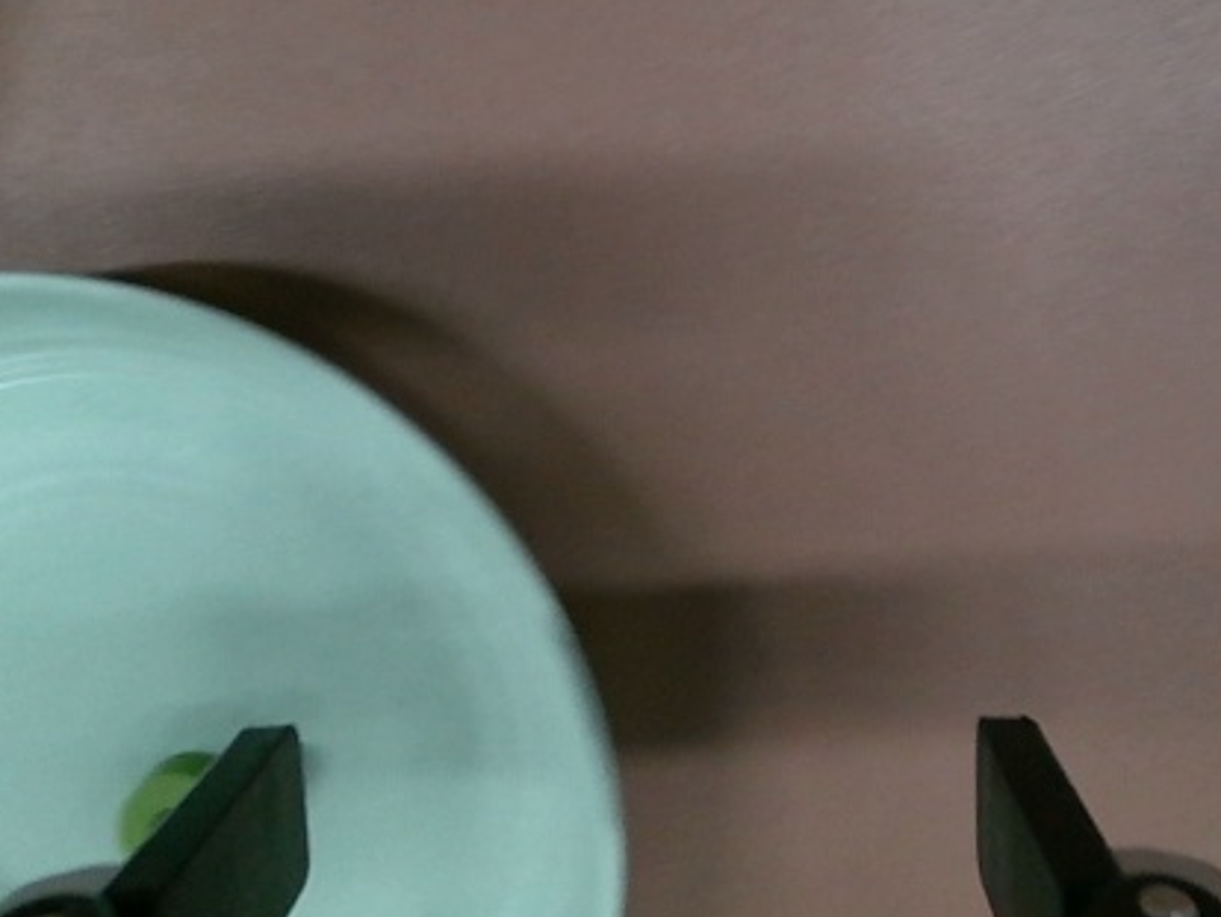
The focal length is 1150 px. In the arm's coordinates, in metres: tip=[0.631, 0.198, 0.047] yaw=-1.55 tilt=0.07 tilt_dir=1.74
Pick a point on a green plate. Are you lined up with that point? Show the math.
Green plate: pixel (92, 532)
Where the gripper would land: (676, 605)
Offset right in the image ~ -0.108 m
Offset up in the image ~ 0.016 m
Image right, in the arm's axes = (cos(yaw), sin(yaw)) = (cos(-1.55), sin(-1.55)) = (0.021, -1.000)
Image up, in the arm's axes = (-sin(yaw), cos(yaw)) = (1.000, 0.021)
Move = offset right * image right + offset up * image up = -0.108 * (0.021, -1.000) + 0.016 * (1.000, 0.021) = (0.014, 0.108) m
Goal = tip + move = (0.631, 0.198) + (0.014, 0.108) = (0.645, 0.306) m
Distance to move = sqrt(0.014**2 + 0.108**2) = 0.109 m
Lined up (within 0.02 m)? 0.109 >= 0.02, so no
